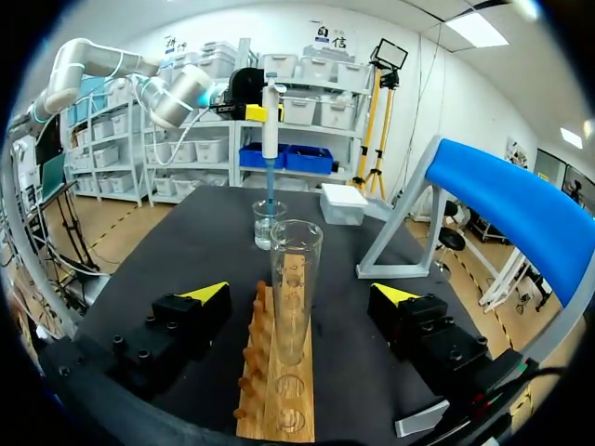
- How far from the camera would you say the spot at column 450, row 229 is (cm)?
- About 140.9 centimeters from the camera.
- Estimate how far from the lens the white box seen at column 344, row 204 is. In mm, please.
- Roughly 475 millimeters from the viewpoint.
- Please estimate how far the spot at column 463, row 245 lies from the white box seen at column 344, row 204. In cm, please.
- About 150.3 centimeters.
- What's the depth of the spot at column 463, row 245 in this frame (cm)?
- Approximately 123.3 centimeters.
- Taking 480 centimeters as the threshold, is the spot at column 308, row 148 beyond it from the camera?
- No.
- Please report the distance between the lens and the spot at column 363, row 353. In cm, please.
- The spot at column 363, row 353 sits about 20.5 centimeters away.
